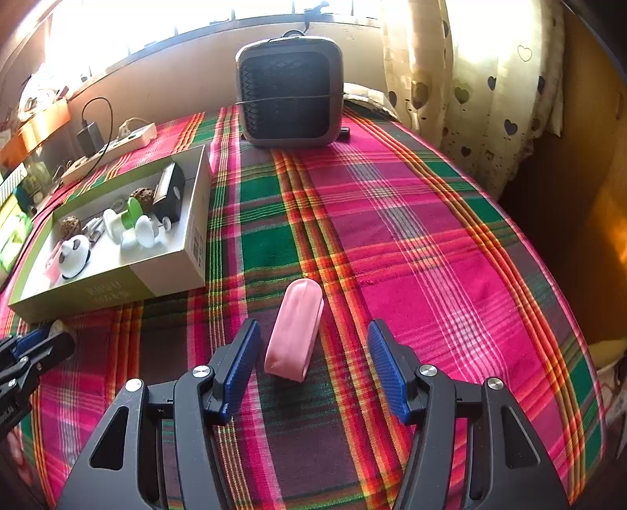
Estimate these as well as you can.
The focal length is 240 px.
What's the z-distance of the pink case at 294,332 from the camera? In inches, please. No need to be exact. Its depth is about 4 in.
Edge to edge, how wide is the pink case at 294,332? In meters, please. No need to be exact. Approximately 0.02 m.
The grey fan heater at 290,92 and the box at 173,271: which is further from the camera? My answer is the grey fan heater.
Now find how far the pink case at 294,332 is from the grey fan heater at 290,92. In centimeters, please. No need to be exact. Straight line: 23 cm.
